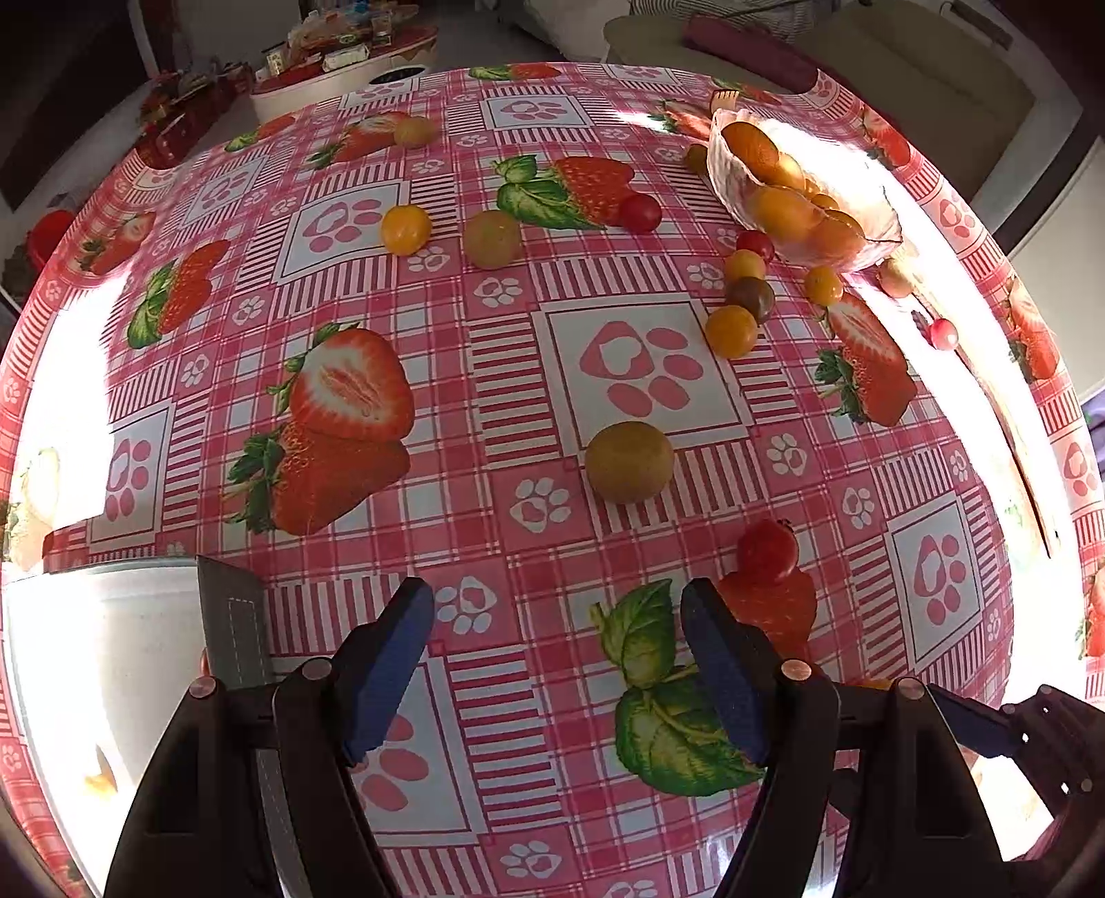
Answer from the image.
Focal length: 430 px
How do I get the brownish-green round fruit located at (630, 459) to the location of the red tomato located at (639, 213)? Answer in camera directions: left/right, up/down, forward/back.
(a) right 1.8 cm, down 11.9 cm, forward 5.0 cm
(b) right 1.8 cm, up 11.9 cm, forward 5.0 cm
b
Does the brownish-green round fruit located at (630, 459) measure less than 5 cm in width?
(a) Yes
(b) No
a
